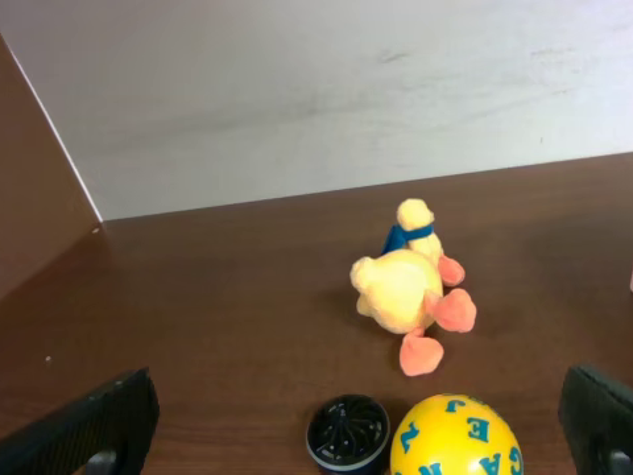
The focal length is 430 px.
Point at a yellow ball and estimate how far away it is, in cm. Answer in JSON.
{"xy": [455, 437], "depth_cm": 20.9}
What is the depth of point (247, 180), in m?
0.66
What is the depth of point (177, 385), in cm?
35.1
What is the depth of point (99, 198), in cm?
70.7
